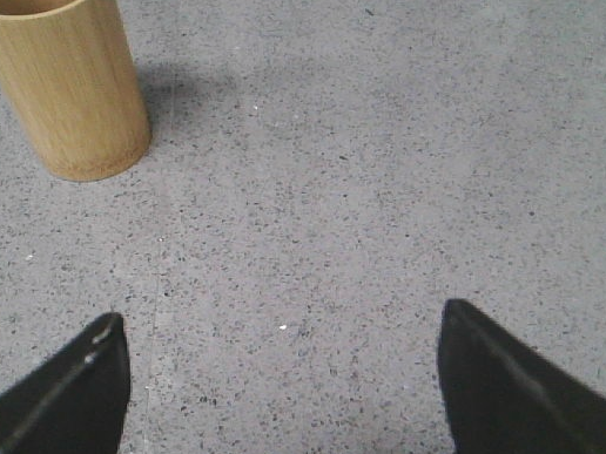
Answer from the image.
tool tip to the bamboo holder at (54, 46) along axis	21 cm.
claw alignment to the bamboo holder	12 cm to the left, then 4 cm up.
